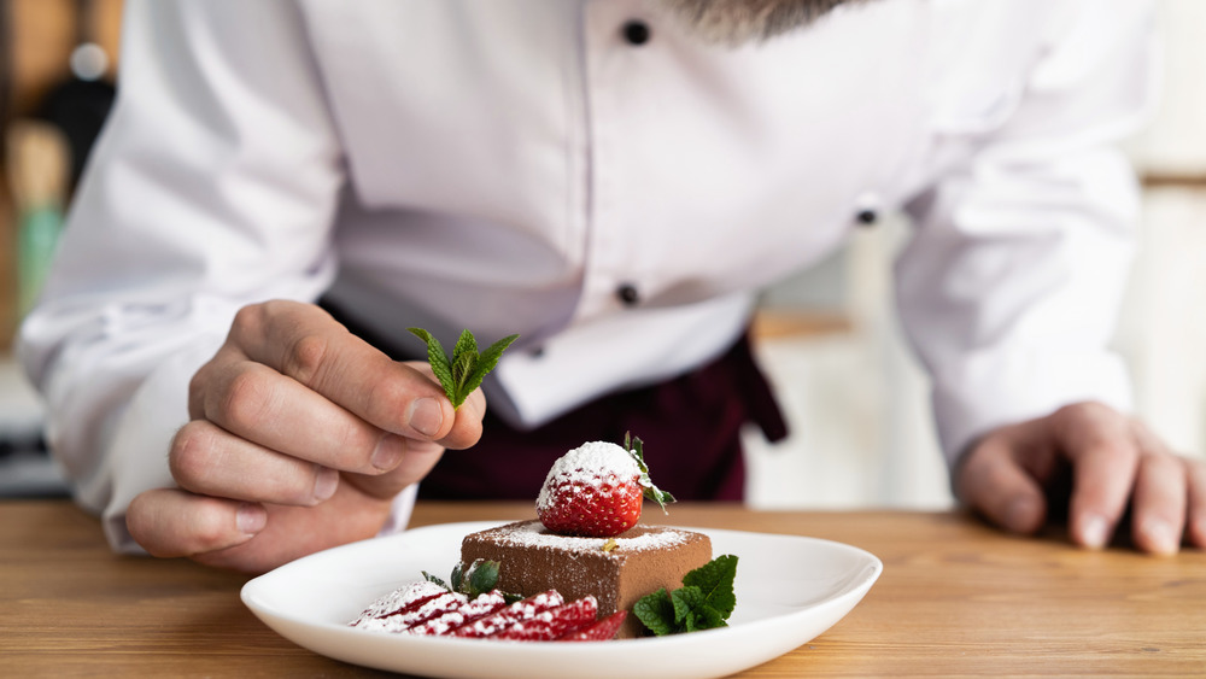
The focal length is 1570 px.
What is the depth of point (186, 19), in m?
0.754
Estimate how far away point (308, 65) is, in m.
0.769
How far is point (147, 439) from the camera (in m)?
0.680
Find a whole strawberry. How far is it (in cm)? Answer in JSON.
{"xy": [597, 490], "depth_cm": 55.1}
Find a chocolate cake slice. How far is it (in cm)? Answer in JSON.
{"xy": [589, 563], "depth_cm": 53.8}
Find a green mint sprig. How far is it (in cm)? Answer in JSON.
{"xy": [461, 363], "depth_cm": 53.4}
